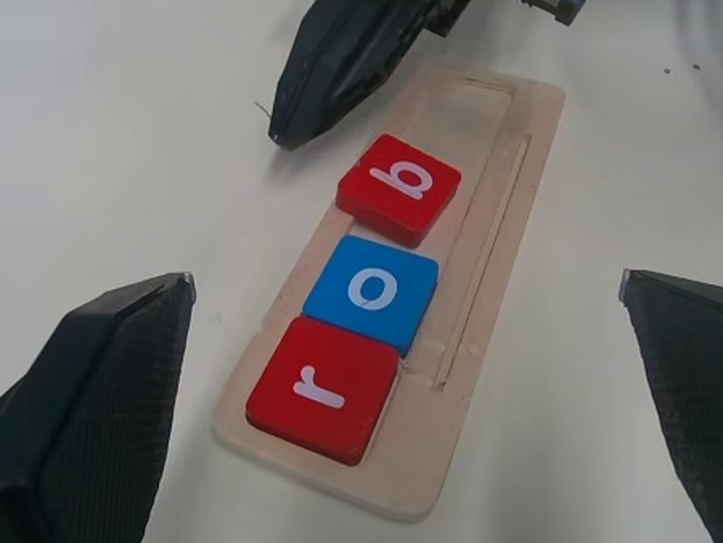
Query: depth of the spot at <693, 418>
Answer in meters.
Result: 0.085
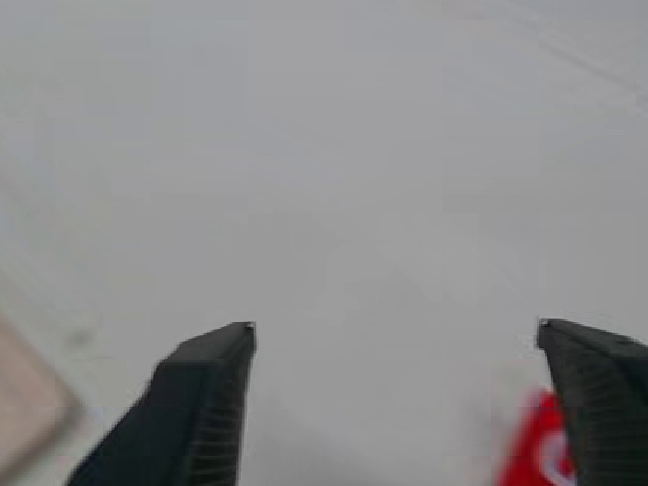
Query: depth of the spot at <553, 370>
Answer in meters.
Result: 0.095
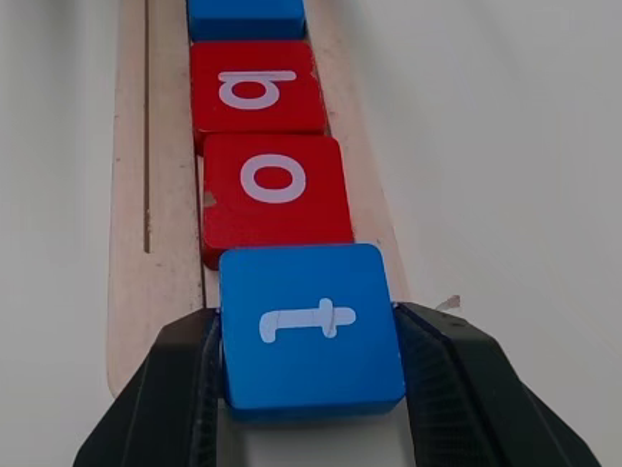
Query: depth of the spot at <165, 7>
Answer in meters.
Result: 0.153
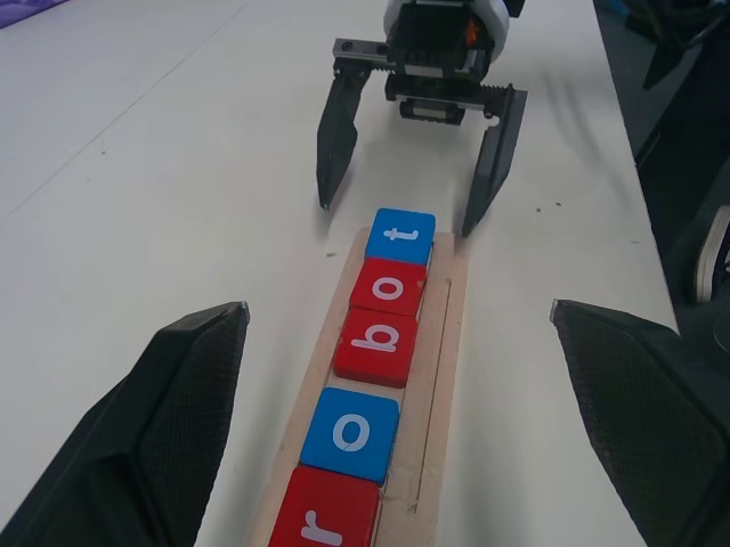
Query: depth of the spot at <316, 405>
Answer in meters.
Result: 0.161
